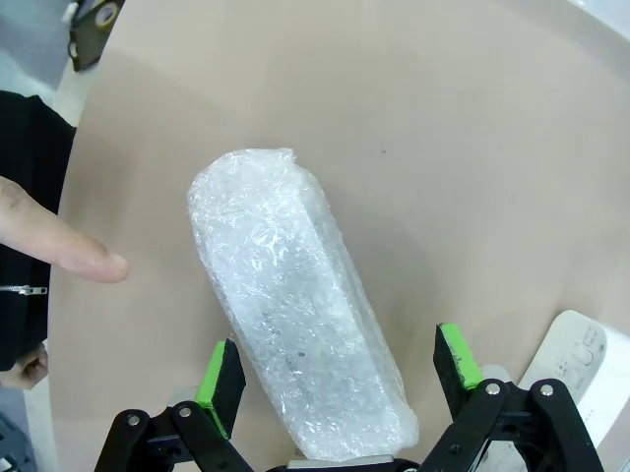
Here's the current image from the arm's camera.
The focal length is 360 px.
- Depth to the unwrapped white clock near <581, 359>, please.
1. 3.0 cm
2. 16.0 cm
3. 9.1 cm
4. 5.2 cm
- 2
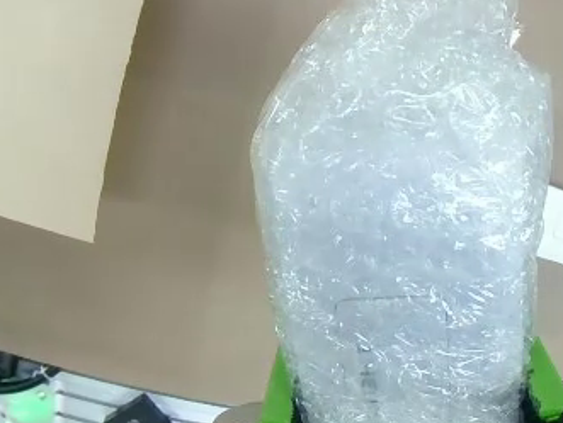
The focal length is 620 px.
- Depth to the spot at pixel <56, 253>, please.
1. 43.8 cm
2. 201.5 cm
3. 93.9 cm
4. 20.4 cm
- 1
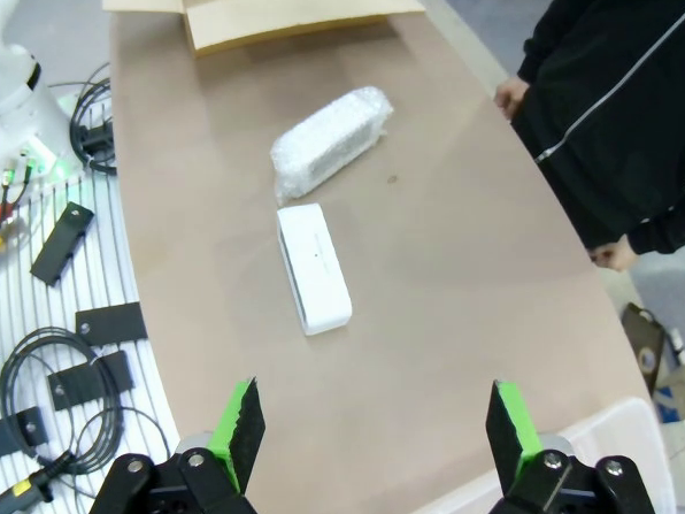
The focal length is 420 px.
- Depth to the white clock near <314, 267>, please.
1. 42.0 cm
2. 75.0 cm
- 1
